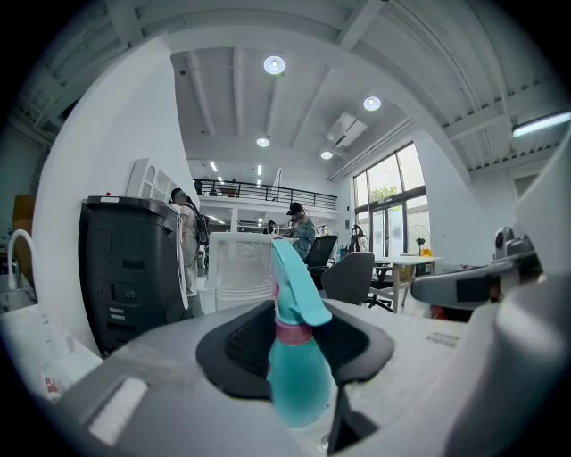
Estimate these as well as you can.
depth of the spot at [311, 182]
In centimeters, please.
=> 607 cm from the camera.
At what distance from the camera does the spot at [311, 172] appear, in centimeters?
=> About 601 cm.
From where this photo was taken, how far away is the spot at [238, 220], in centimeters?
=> The depth is 607 cm.
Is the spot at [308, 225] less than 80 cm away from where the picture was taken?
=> no
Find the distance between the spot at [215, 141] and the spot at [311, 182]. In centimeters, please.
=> Roughly 476 cm.
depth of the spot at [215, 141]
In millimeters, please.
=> About 4838 mm from the camera.
